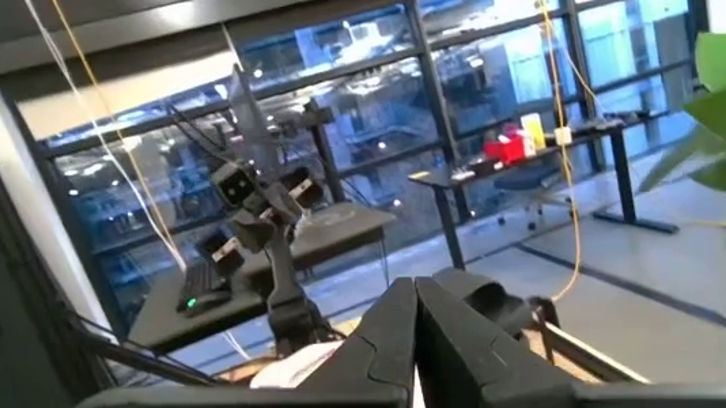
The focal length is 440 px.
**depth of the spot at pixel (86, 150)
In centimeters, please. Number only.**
337

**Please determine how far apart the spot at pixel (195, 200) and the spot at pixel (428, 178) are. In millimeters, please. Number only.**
1871

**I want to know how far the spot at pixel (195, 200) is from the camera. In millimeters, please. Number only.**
3550

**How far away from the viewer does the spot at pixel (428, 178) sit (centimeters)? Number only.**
299

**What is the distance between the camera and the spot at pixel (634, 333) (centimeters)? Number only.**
207

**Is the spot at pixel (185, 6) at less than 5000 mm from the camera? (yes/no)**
yes

